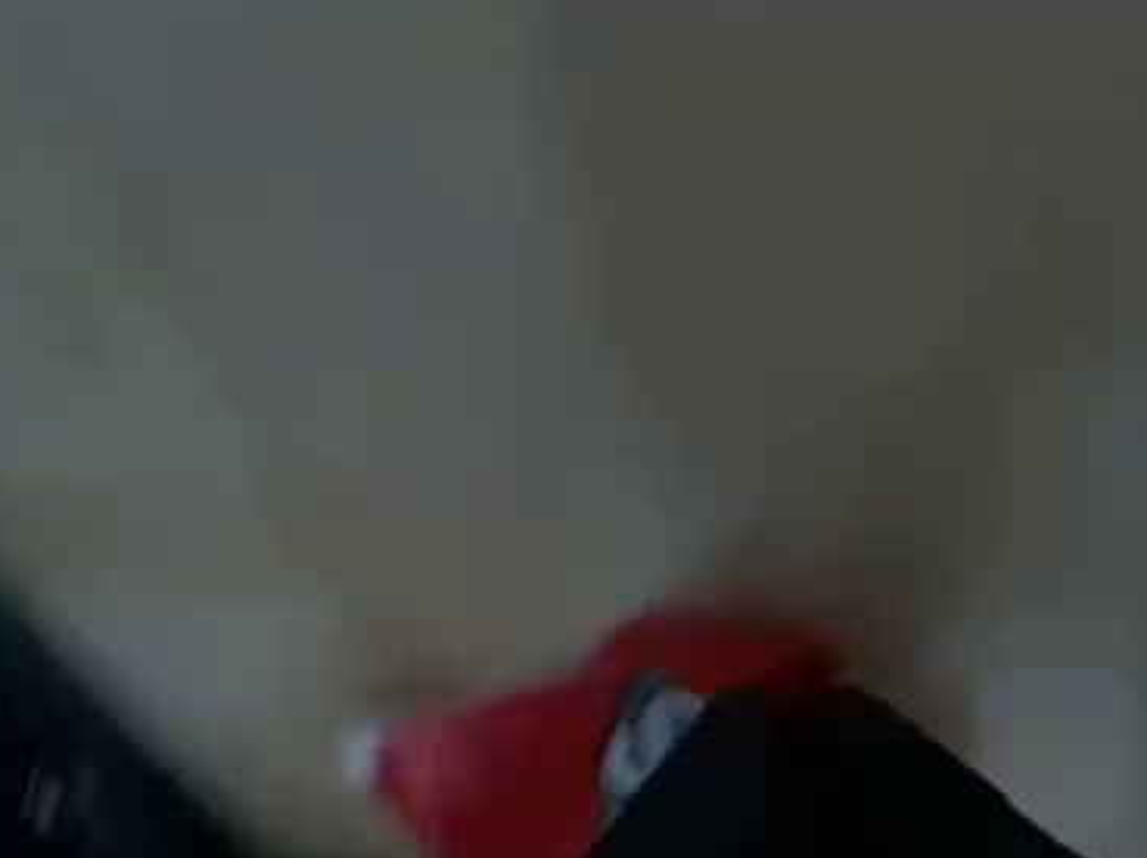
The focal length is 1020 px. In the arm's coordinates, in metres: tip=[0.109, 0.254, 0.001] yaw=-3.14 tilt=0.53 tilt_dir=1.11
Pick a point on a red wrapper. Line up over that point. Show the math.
Red wrapper: pixel (557, 763)
Spot straight below the gripper: (775, 705)
Offset right in the image ≈ -0.023 m
Offset up in the image ≈ -0.012 m
Image right, in the arm's axes = (cos(yaw), sin(yaw)) = (cos(-3.14), sin(-3.14)) = (-1.000, -0.002)
Image up, in the arm's axes = (-sin(yaw), cos(yaw)) = (0.002, -1.000)
Move = offset right × image right + offset up × image up = -0.023 × (-1.000, -0.002) + (-0.012) × (0.002, -1.000) = (0.023, 0.012) m
New position = tip + move = (0.109, 0.254) + (0.023, 0.012) = (0.132, 0.266) m
Distance to move = √(0.023² + 0.012²) = 0.026 m
Lined up before moving (within 0.02 m)? 0.026 ≥ 0.02, so no
